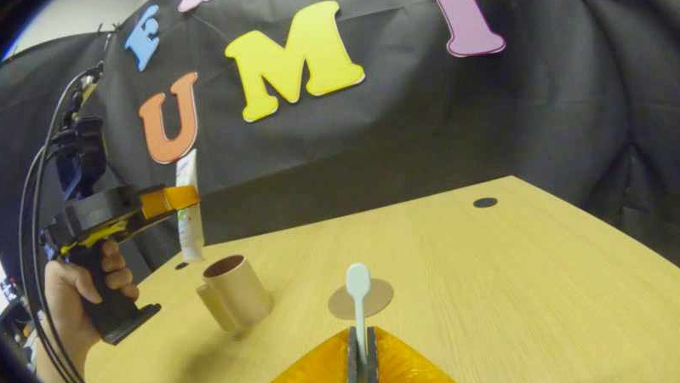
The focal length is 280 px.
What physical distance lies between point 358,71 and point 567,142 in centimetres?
55.5

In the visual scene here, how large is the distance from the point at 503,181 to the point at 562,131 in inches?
8.84

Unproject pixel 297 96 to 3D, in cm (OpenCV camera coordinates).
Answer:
(-11.3, -27.7, 65.8)

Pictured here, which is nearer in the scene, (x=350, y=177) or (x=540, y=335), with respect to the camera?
(x=540, y=335)

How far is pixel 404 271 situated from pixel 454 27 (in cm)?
59.6

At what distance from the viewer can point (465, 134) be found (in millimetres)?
572

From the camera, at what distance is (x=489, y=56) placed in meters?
0.49

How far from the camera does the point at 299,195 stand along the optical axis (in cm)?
72.0

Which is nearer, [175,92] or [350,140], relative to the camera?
[350,140]

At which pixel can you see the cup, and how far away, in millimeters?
(237, 290), 313 millimeters

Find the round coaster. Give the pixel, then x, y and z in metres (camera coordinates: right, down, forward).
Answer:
(380, 298), at (0.048, 0.150, 0.311)

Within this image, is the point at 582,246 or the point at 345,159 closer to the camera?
the point at 582,246

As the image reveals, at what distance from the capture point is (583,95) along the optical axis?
432mm

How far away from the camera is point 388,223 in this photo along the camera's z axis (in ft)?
1.83

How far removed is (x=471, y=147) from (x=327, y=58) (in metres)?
0.43

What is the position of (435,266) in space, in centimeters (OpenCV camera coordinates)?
(12.9, 11.6, 34.2)

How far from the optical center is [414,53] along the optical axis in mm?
536

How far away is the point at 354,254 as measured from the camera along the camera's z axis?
1.502ft

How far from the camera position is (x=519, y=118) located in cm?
51.8
